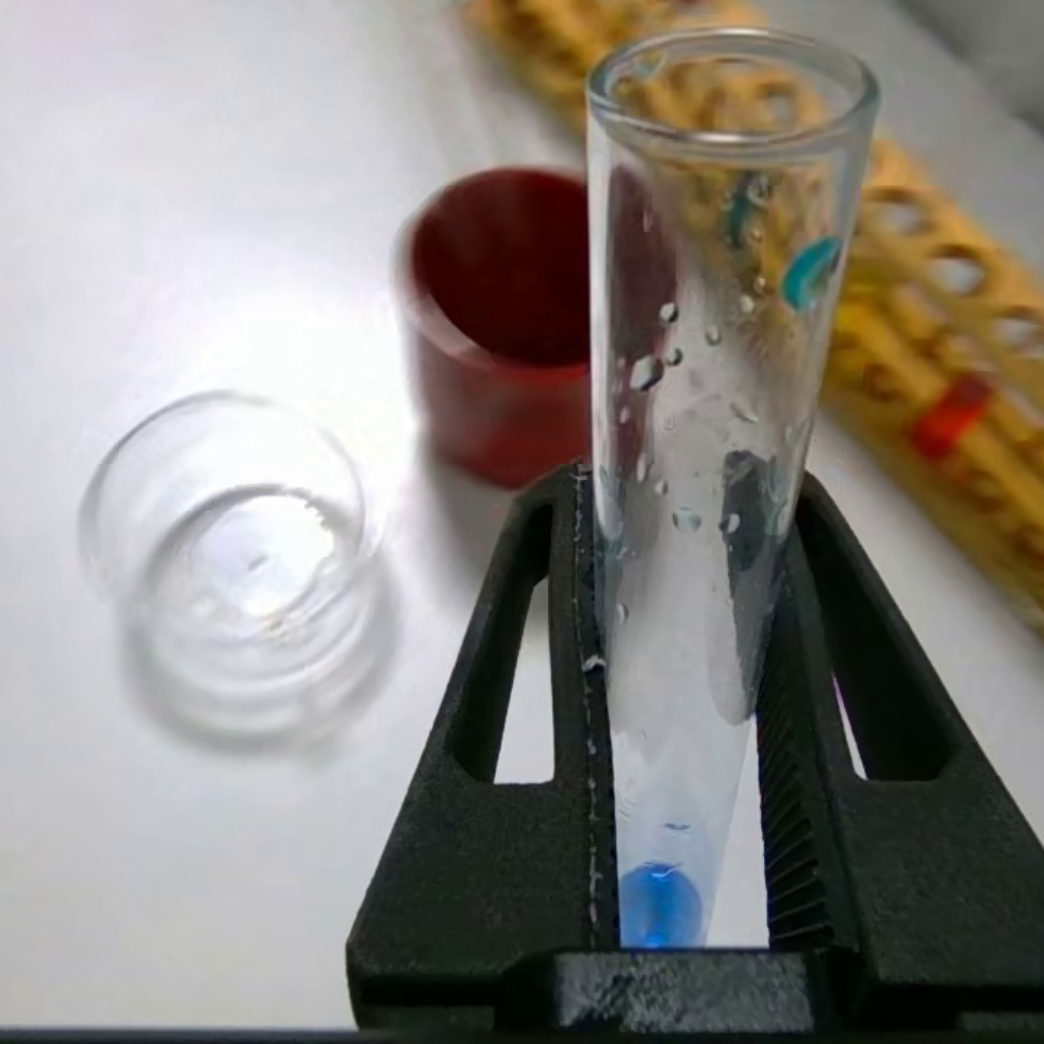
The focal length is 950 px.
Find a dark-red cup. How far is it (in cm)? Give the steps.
Pixel: (496, 237)
Edge pixels: (493, 170), (493, 482)
Span in the image = 482 − 170 = 312 px
True span ≈ 10.5 cm
Depth = focal length × true span / span in the image = 950 × 10.5 / 312 = 32.0 cm
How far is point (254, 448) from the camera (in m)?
0.345
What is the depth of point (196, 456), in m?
0.338
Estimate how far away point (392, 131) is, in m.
0.422
